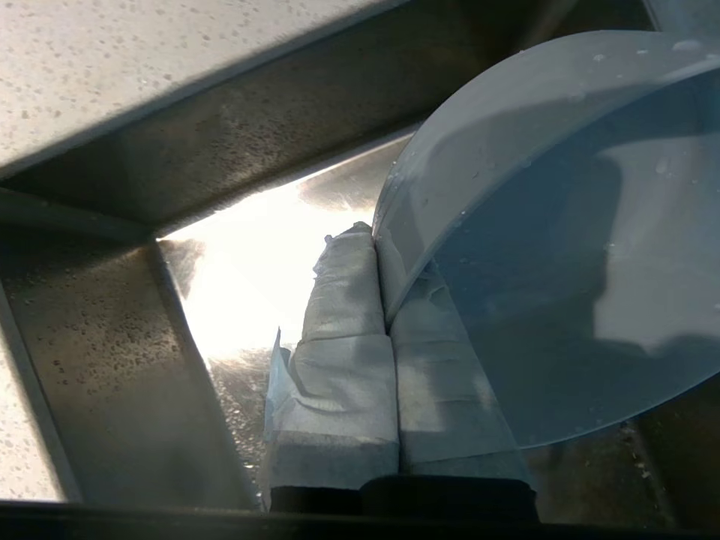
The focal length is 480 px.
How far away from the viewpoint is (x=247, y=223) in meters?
0.475

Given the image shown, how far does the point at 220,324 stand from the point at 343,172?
194mm

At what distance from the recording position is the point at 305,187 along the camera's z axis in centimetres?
47.9

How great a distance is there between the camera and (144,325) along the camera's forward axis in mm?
395

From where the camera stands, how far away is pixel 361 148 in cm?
47.8

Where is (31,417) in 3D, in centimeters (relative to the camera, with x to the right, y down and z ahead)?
(-18.3, 8.2, 25.3)

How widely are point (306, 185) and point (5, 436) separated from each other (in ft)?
1.053

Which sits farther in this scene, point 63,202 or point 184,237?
point 184,237

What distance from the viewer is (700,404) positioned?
1.199ft

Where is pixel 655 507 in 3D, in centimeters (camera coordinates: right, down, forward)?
(28.7, 23.2, 48.2)

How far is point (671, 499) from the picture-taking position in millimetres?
467

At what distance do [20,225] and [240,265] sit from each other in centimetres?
20.7

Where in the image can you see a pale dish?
(597, 248)

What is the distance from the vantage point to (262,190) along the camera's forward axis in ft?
1.552

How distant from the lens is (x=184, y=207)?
43.8 centimetres

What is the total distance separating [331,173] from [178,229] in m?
0.162

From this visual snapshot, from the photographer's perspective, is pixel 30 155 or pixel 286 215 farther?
pixel 286 215
